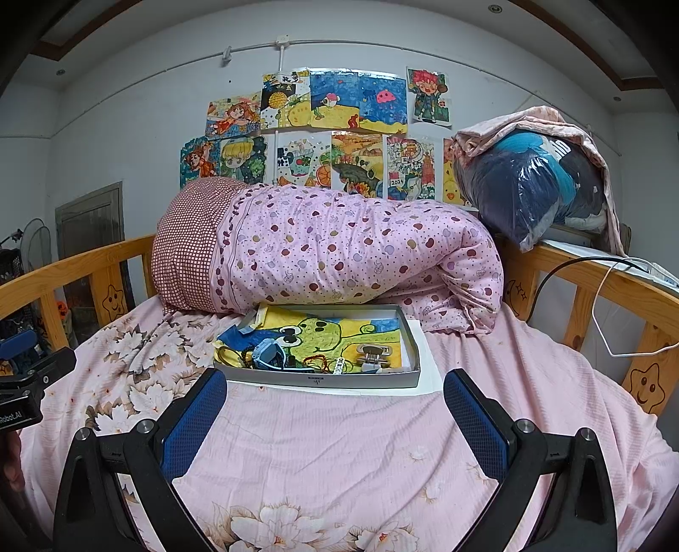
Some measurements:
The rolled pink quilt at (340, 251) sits 21.6 inches from the camera.
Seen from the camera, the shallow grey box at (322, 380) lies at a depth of 15.3 inches.
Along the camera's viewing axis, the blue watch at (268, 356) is 17.6 inches out.
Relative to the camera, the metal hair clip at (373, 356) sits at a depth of 16.5 inches.
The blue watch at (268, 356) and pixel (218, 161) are 44.5 inches apart.
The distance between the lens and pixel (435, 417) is 12.2 inches.
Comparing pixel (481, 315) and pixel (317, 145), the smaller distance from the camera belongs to pixel (481, 315).
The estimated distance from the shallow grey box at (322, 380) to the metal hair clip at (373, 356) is 3.7 inches.
